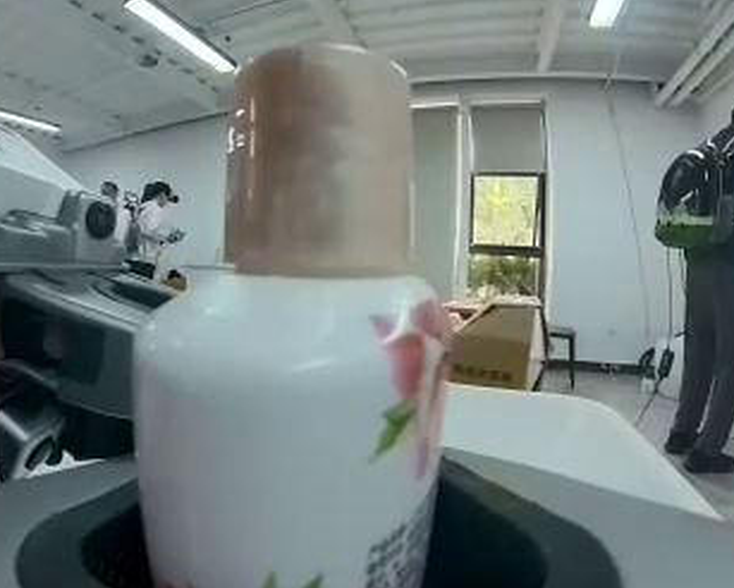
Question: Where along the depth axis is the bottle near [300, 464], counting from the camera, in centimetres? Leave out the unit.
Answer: 5.4

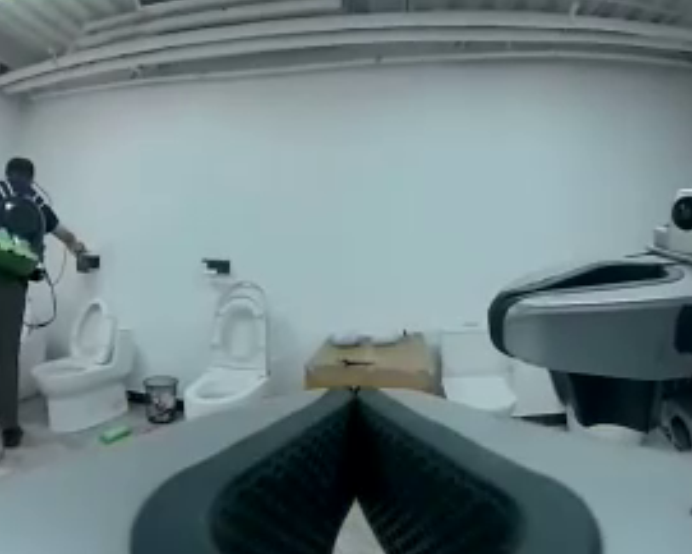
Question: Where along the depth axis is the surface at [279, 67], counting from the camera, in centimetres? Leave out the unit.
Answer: 242.6

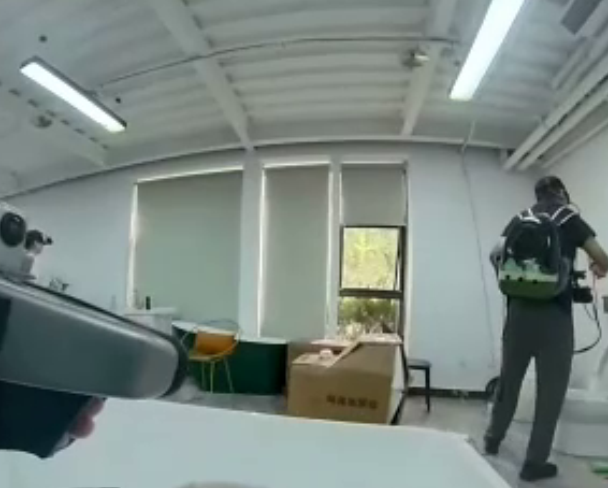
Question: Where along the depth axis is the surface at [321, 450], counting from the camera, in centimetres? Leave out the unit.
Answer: 58.8

